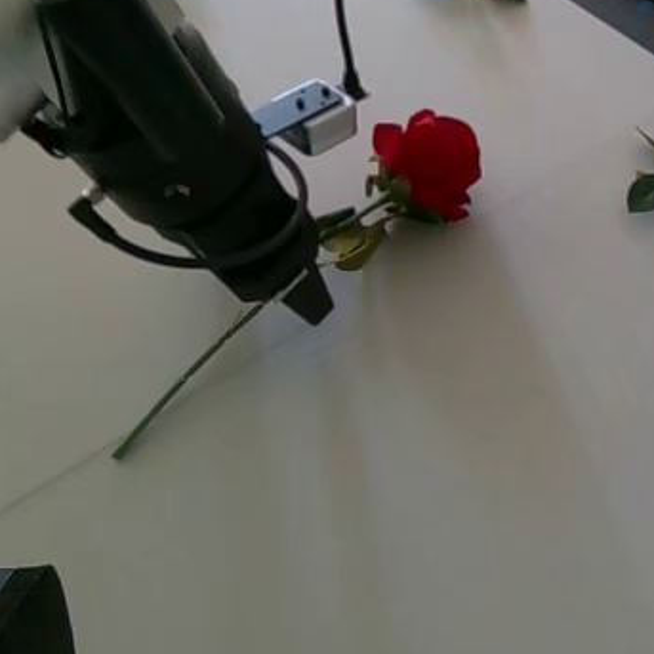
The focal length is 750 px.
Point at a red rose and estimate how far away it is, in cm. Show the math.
Position in the image: (439, 166)
Edge pixels: (373, 142), (478, 179)
Apparent span = √((478 - 373)² + (179 - 142)²) = 111 px
True span ≈ 7.7 cm
Distance from the camera = focal length · true span / apparent span = 750 · 7.7 / 111 = 52.0 cm
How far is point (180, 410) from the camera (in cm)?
46.6
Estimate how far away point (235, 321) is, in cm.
50.5
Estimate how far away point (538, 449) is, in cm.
44.0
